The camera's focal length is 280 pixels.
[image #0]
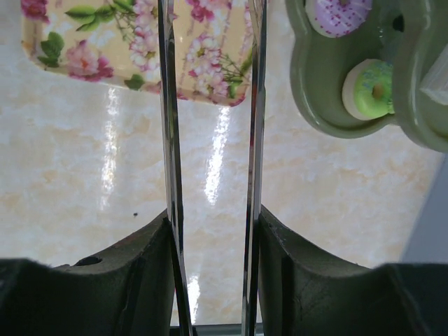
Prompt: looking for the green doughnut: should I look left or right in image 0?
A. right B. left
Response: A

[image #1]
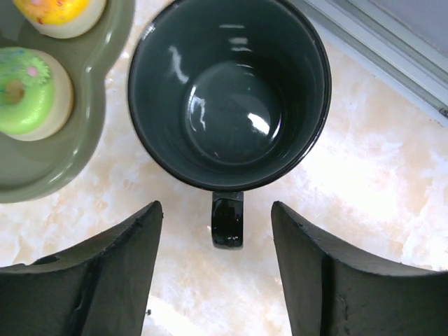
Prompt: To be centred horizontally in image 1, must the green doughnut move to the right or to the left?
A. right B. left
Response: A

